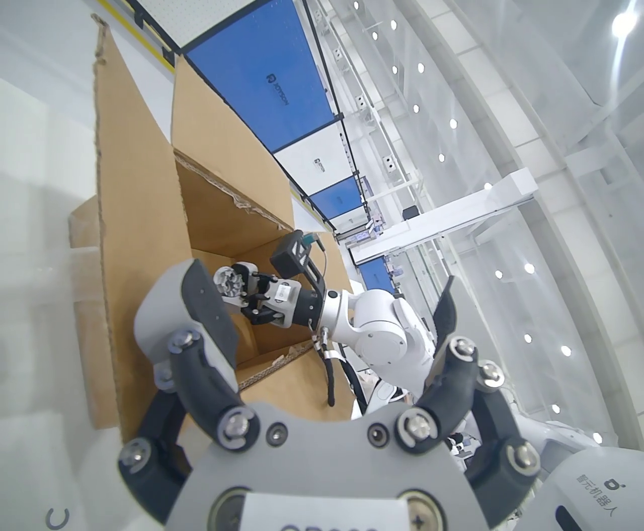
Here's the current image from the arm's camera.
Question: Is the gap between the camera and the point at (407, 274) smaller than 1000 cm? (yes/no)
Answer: yes

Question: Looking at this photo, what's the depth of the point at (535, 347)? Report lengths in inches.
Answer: I'd say 212.9 in.

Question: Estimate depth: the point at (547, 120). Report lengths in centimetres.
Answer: It's about 400.4 cm away.

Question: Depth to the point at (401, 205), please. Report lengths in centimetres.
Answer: It's about 653.9 cm away.

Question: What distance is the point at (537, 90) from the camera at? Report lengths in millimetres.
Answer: The depth is 3908 mm.

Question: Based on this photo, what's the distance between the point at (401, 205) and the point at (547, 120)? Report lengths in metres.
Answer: The distance is about 3.350 m.

